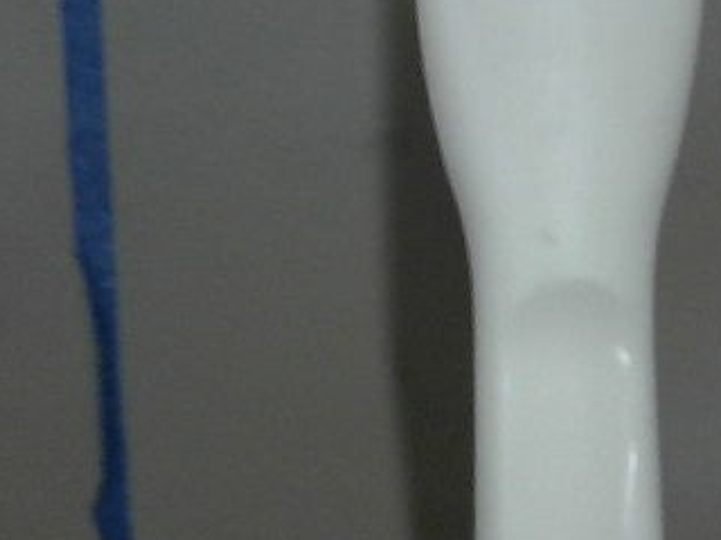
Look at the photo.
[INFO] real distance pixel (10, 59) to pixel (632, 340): 18 centimeters.
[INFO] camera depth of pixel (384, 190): 25 centimeters.
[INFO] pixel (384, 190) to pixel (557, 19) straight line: 12 centimeters.
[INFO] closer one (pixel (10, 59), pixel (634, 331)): Pixel (634, 331).
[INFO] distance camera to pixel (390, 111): 25 centimeters.
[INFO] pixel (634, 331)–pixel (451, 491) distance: 13 centimeters.
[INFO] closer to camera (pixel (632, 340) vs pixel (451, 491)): Pixel (632, 340).
